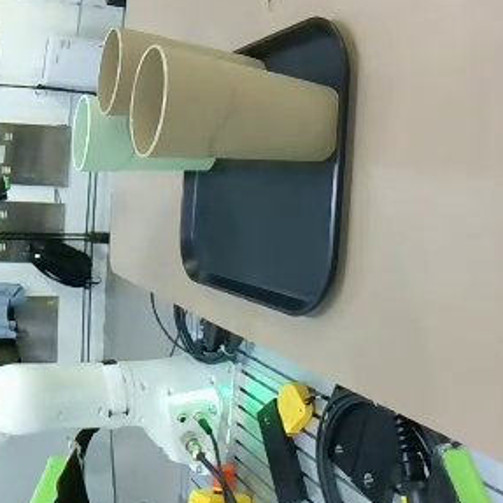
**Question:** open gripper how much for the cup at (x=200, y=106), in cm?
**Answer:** Around 7.4 cm

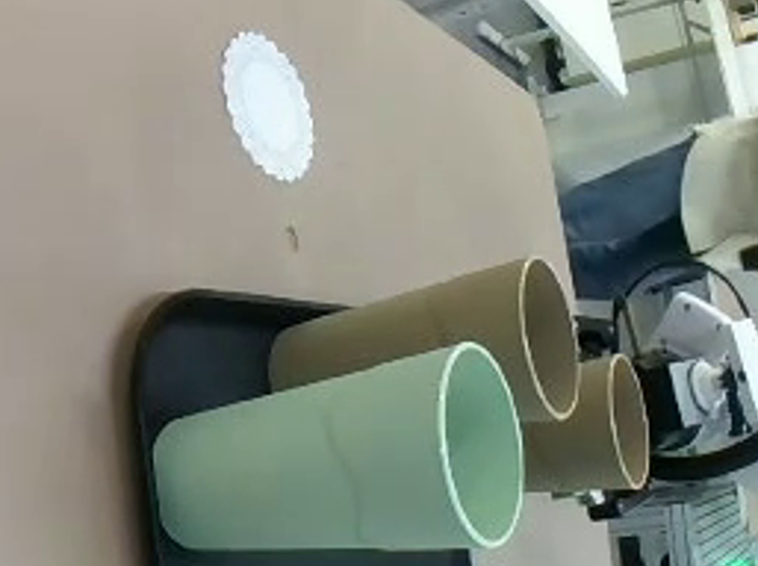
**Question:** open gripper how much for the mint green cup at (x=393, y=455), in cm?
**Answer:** Around 7.2 cm

